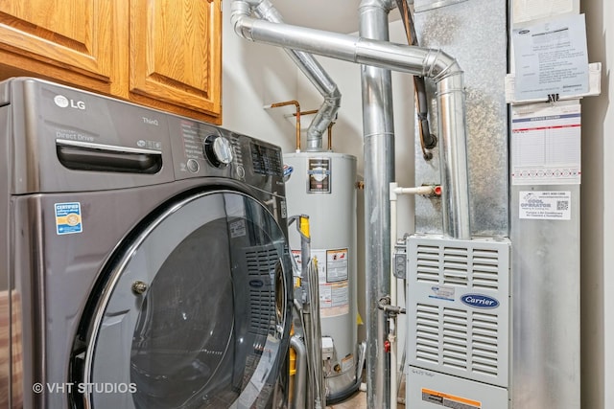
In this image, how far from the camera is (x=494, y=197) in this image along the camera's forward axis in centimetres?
121

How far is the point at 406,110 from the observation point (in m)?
1.94

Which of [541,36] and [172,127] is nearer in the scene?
[172,127]

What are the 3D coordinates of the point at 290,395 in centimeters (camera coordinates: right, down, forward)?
(-5, 61, 104)

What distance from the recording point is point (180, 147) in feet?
2.25

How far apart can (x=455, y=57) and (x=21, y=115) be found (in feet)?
4.49

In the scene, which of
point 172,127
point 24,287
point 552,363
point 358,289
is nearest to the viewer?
point 24,287

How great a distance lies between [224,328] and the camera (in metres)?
0.81

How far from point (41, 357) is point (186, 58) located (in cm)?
94

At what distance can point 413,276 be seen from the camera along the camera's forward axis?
1.17 m

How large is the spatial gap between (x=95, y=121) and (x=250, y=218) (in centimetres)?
42

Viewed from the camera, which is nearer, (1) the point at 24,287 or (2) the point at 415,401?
(1) the point at 24,287

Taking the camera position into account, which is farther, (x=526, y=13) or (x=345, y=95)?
(x=345, y=95)

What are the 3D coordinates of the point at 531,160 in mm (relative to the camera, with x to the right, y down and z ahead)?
(735, -144, 1062)

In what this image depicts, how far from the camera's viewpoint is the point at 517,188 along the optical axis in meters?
1.09

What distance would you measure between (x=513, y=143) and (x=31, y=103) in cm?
126

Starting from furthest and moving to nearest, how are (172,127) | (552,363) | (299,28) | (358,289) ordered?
(358,289) > (299,28) > (552,363) > (172,127)

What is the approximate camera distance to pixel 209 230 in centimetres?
75

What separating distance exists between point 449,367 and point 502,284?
1.13 ft

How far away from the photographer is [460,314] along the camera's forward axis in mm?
1084

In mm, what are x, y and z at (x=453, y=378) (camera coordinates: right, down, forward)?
(496, 592, 1103)

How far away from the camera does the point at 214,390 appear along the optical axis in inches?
30.2

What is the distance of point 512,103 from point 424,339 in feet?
2.84
